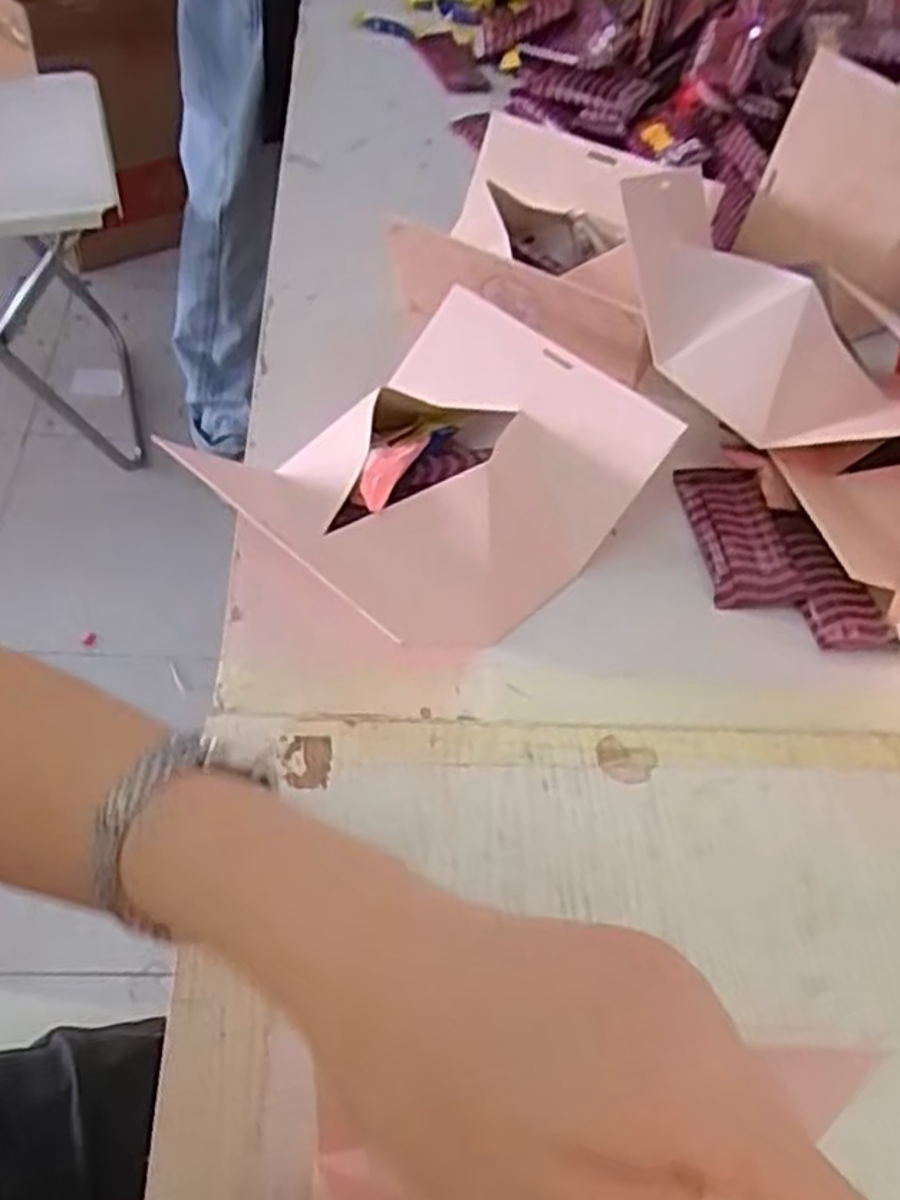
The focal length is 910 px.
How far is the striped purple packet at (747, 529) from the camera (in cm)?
48.3
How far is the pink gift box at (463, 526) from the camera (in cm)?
44.9
